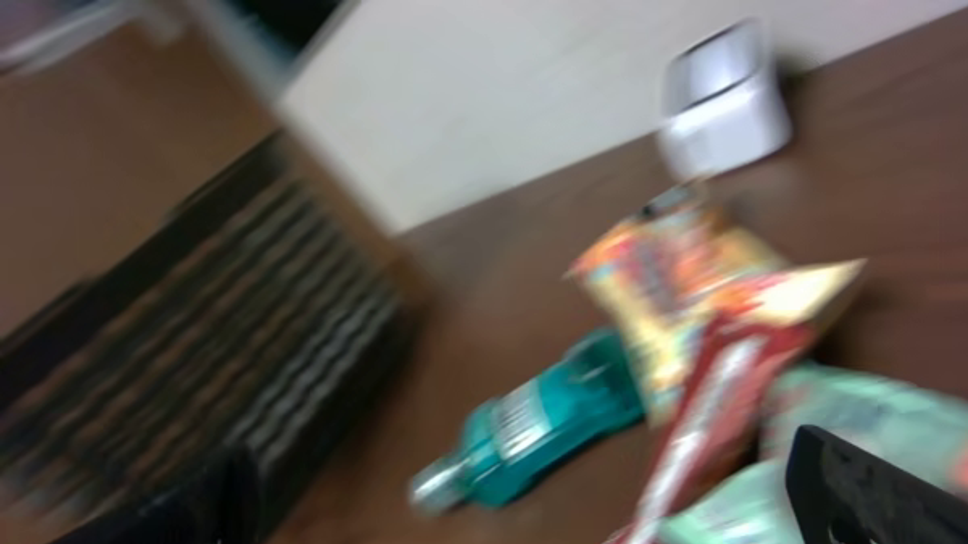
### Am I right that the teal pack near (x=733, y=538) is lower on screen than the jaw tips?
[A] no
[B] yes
[B]

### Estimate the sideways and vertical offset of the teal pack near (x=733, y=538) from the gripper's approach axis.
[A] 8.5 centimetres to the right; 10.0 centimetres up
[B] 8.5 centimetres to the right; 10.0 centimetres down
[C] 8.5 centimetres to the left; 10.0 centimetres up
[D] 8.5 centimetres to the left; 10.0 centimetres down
[B]

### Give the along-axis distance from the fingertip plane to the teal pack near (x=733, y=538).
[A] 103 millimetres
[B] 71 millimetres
[B]

